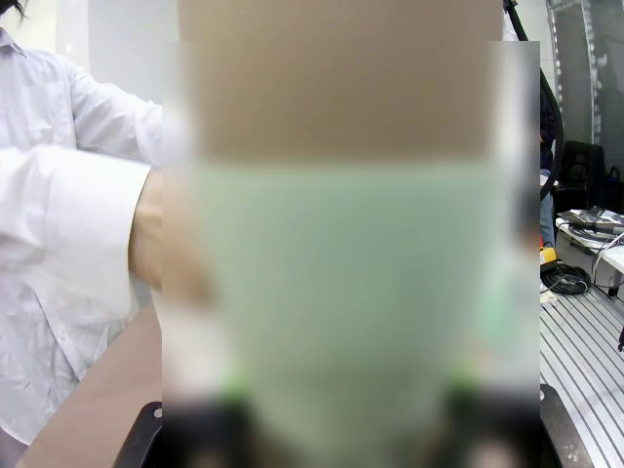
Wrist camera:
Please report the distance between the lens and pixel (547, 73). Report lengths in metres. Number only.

3.00

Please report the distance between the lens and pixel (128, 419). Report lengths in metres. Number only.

0.37

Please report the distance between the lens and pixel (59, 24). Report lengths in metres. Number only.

1.42

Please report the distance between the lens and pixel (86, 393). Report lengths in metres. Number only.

0.41

